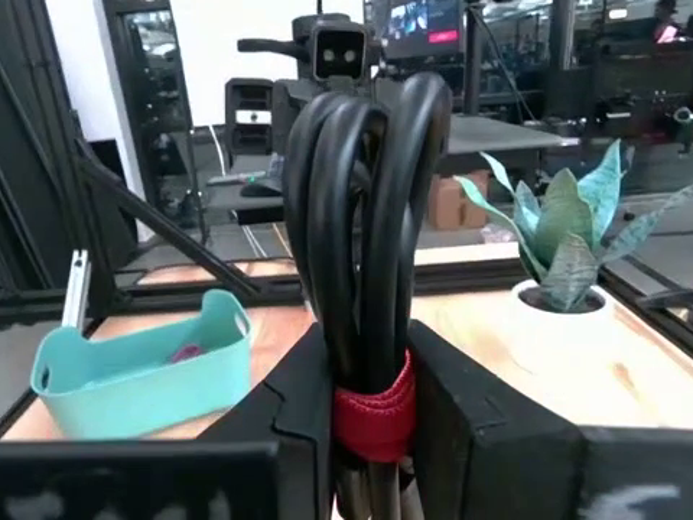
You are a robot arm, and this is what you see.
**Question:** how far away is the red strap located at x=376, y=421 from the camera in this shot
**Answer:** Around 8.2 centimeters

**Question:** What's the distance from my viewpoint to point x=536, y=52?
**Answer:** Around 322.8 centimeters

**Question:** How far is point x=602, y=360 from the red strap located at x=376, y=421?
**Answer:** Around 50.4 centimeters

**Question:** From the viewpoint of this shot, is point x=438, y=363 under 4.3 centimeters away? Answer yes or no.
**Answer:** No

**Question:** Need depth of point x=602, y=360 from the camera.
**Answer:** Around 50.5 centimeters

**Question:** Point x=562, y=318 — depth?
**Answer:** Around 47.1 centimeters

